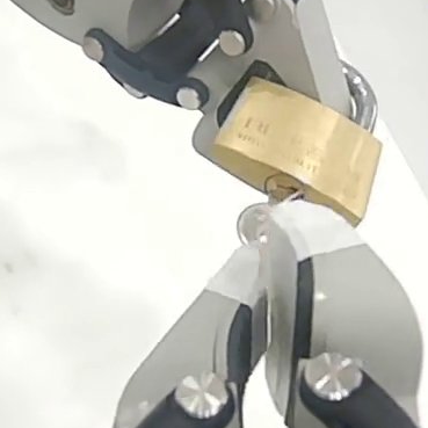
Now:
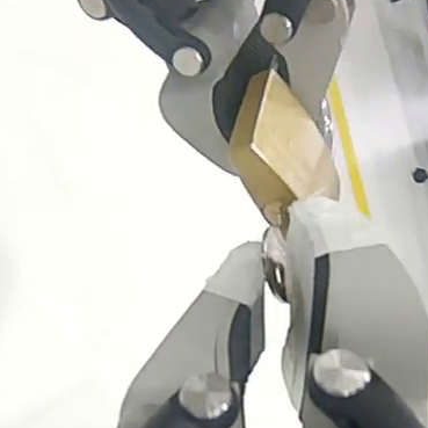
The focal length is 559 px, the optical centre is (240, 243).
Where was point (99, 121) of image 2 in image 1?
[198, 174]
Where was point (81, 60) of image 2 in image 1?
[174, 129]
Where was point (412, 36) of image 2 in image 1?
out of view
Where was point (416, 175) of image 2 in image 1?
out of view
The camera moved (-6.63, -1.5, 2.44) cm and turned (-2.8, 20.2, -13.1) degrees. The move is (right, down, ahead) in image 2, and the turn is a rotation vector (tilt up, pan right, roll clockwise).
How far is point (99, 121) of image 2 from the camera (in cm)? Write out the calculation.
In image 1: (198, 174)
Lens distortion: small
Corrected for the turn = (198, 174) rotated by (2.8, -20.2, 13.1) degrees = (9, 106)
Disparity in x = 9 - 99 = -90 px
Pixels from centre = 9 - 240 = -231 px
Depth = (focal length * move right - pixels from centre * move ahead) / disparity = (559 * (-6.63) - (-231) * 2.44) / (-90) = (-3706.17 - (-563.64)) / (-90) = -3142.53 / (-90) = 34.9 cm
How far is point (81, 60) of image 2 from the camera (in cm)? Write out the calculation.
In image 1: (174, 129)
Lens distortion: small
Corrected for the turn = (174, 129) rotated by (2.8, -20.2, 13.1) degrees = (-8, 49)
Disparity in x = -8 - 81 = -89 px
Pixels from centre = -8 - 240 = -248 px
Depth = (focal length * move right - pixels from centre * move ahead) / disparity = (559 * (-6.63) - (-248) * 2.44) / (-89) = (-3706.17 - (-605.12)) / (-89) = -3101.05 / (-89) = 34.8 cm
